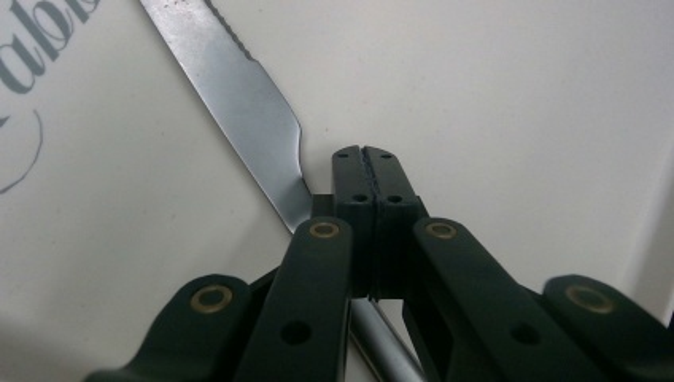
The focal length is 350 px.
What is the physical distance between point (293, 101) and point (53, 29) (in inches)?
2.71

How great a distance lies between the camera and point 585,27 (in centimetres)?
14.3

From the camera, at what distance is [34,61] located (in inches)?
3.69

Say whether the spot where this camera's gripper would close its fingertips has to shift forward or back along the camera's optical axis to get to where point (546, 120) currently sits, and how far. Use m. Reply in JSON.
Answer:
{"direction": "forward", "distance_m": 0.026}

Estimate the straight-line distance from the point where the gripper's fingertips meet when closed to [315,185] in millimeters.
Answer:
12

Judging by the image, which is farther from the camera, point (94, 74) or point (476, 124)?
point (476, 124)

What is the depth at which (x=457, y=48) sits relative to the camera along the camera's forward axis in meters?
0.127

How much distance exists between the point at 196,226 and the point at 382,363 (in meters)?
0.067

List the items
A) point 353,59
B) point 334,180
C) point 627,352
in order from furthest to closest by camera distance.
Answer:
point 353,59 → point 334,180 → point 627,352

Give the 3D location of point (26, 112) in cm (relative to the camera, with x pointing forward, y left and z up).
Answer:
(9.2, 8.4, 2.1)

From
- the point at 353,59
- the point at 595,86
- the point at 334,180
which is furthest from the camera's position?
the point at 595,86

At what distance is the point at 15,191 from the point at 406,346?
11.6 cm

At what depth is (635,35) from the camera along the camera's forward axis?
0.149m

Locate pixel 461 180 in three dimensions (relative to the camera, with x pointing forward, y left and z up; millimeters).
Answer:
(122, -44, 4)

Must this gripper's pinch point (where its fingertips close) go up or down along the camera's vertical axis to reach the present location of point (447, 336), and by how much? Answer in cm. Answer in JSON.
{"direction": "down", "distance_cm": 3.2}

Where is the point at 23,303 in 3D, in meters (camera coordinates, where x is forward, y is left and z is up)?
(0.089, 0.081, -0.029)

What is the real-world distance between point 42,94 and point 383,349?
0.119 metres

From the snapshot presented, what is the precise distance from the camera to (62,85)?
0.095 metres

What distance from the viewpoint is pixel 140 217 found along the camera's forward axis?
0.097 meters

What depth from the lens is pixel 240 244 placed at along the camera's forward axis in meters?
0.103

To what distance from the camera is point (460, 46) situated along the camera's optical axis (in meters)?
0.127

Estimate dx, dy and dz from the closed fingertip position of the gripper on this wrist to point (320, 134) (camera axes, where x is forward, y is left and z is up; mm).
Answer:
(4, 10, 14)

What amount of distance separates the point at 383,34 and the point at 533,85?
6.3cm

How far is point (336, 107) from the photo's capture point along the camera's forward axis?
4.48 inches

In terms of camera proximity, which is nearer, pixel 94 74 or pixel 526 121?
pixel 94 74

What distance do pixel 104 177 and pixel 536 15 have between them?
0.541 feet
